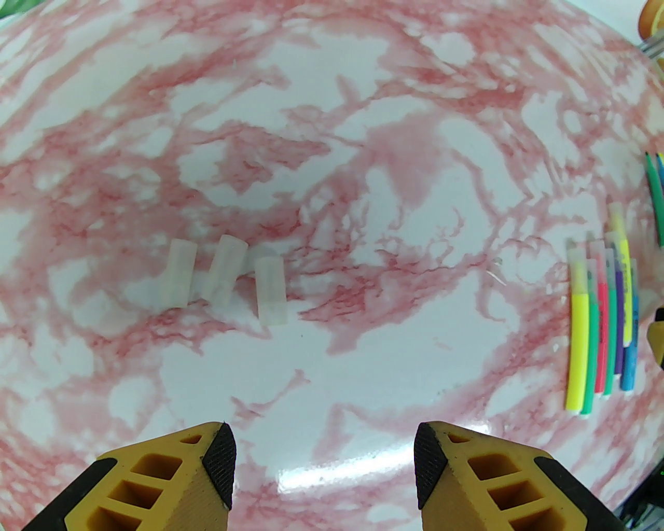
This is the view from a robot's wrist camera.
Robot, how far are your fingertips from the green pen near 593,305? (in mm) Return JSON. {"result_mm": 244}
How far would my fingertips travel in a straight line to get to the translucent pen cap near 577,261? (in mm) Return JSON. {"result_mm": 239}
